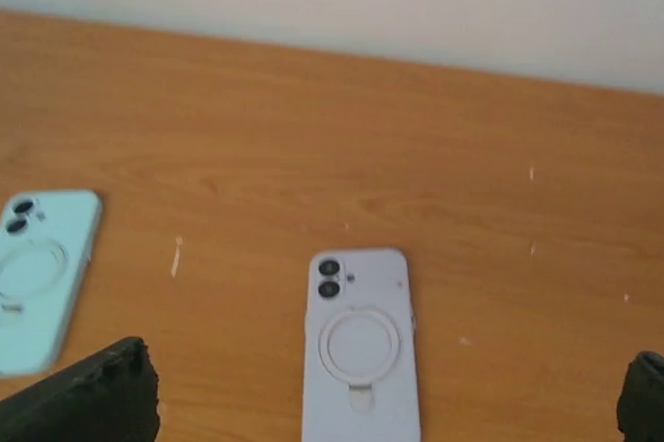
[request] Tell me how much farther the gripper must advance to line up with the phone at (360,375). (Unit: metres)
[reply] 0.177 m
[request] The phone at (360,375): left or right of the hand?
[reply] Left
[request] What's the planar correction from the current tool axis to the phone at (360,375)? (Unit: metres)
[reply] Left 0.020 m, down 0.197 m
